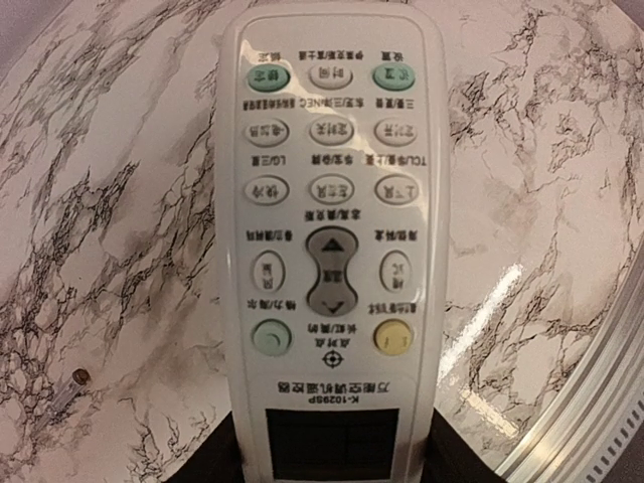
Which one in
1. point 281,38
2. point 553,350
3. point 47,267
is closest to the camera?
point 281,38

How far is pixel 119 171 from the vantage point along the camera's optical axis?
24.7 centimetres

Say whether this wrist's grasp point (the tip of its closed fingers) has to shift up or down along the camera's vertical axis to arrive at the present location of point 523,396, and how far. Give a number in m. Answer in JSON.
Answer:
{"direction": "down", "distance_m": 0.060}

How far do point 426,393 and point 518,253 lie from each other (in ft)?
0.663

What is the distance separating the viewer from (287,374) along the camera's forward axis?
0.226 feet

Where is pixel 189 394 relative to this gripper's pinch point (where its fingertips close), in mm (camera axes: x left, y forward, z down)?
(104, 131, 56)

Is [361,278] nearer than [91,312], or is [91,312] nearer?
[361,278]

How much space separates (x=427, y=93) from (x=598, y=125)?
307 mm

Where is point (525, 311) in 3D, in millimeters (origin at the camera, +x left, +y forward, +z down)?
(-148, 222, 47)

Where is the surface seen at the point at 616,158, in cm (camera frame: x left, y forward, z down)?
(-27.3, 23.4, -8.5)

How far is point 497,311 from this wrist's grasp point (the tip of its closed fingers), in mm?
178

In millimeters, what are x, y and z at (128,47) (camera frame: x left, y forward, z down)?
(205, 265, -205)

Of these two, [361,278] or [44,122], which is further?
[44,122]

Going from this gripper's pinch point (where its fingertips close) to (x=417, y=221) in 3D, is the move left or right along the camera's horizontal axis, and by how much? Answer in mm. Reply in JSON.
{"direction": "right", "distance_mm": 16}

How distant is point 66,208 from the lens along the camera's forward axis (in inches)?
9.68

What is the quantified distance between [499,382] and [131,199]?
320mm

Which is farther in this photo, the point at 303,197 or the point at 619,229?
the point at 619,229

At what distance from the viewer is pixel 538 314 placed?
221 millimetres

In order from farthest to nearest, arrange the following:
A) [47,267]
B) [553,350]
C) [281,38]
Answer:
[47,267] → [553,350] → [281,38]

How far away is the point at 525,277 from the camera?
225 mm

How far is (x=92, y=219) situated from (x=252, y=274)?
0.848 ft

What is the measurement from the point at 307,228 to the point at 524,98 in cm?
28.0

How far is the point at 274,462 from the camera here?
73 mm

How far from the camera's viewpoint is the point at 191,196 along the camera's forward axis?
0.792 feet

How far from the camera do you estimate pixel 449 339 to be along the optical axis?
0.730 ft

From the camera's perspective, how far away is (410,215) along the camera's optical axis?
0.065 meters

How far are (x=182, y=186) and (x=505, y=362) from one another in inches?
10.92
